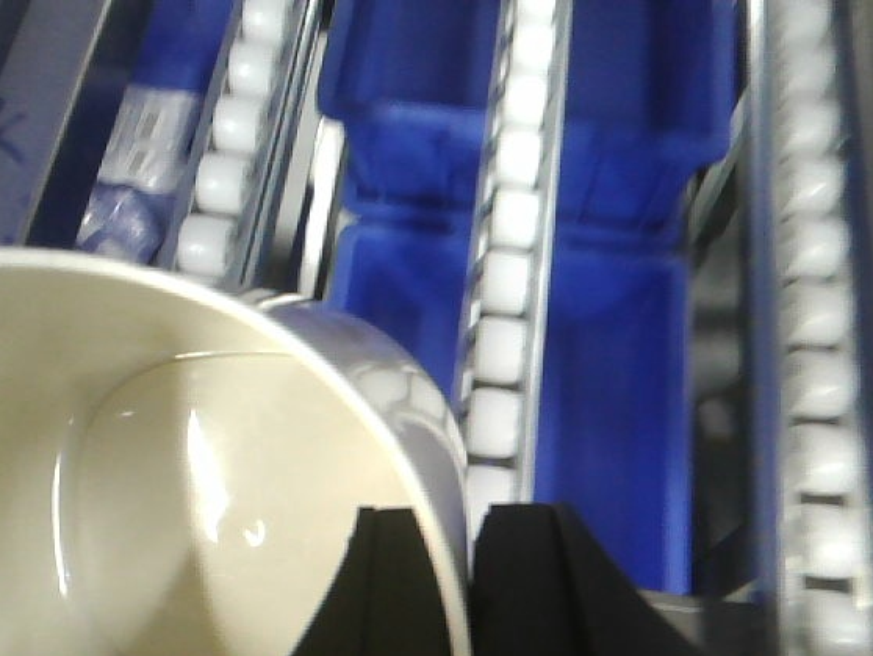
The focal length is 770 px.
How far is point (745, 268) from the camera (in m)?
0.446
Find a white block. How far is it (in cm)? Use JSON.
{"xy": [496, 407], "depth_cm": 35.9}
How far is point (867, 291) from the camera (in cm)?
39.1
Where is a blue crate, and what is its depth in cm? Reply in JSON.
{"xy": [614, 415], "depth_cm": 85.7}
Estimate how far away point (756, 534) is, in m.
0.367
